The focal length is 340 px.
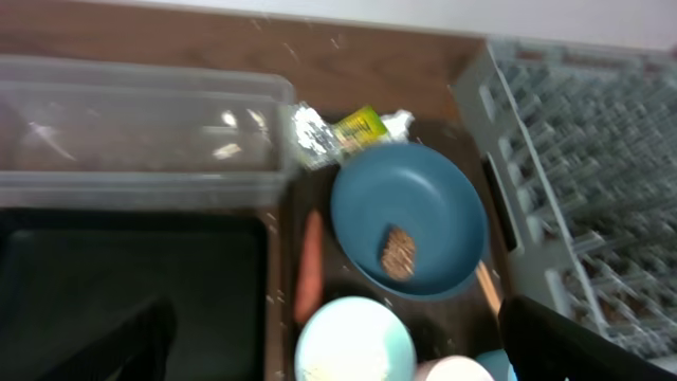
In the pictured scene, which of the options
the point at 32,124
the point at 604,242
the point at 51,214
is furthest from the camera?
the point at 604,242

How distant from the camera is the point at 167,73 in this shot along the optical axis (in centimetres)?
37.2

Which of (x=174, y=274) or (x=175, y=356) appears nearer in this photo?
(x=175, y=356)

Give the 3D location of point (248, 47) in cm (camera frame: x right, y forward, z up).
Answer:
(-14.5, 53.5, 22.5)

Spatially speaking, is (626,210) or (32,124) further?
(626,210)

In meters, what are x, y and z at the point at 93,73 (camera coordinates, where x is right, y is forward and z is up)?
(-0.263, 0.361, 0.125)

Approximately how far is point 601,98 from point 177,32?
2.483ft

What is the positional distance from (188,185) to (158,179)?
2.8 cm

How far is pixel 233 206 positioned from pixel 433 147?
1.009ft

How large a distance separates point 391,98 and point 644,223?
1.487ft

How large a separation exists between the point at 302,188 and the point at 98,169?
0.239m

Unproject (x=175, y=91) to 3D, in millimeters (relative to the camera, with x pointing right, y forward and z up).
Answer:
(-190, 391, 114)

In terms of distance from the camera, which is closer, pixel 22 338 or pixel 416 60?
pixel 22 338

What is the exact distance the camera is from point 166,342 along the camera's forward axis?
9.0cm

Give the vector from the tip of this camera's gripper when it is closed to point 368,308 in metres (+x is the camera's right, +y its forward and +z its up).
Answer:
(0.030, 0.263, -0.089)

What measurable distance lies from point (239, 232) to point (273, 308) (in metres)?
0.095

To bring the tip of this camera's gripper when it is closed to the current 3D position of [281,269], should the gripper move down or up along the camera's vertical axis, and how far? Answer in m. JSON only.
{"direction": "down", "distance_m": 0.057}

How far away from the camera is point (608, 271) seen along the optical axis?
49.0 centimetres

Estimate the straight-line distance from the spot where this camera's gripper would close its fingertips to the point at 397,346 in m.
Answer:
0.301

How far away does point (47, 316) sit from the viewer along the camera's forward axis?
0.328 metres

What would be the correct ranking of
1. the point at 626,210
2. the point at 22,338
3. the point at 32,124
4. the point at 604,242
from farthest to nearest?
the point at 626,210 > the point at 604,242 > the point at 32,124 > the point at 22,338

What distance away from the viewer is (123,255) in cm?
36.6

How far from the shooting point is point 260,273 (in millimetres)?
391

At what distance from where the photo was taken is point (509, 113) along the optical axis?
47.4 cm

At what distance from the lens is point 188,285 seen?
36.9 cm

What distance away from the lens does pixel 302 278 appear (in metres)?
0.378

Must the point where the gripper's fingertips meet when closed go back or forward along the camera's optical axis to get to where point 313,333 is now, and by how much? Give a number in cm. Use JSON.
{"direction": "forward", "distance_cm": 24.5}
